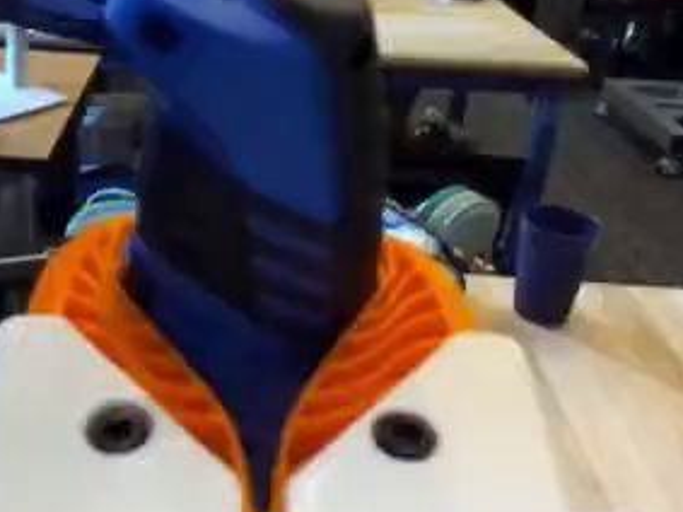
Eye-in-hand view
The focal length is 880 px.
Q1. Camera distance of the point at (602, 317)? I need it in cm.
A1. 89.8 centimetres

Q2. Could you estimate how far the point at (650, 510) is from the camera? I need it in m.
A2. 0.673 metres

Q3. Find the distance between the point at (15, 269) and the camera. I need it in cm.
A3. 25.6 centimetres

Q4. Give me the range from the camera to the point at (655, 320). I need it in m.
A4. 0.908 metres

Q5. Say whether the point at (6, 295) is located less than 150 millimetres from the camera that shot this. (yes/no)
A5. no

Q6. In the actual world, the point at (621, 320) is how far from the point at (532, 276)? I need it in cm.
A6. 10.5 centimetres

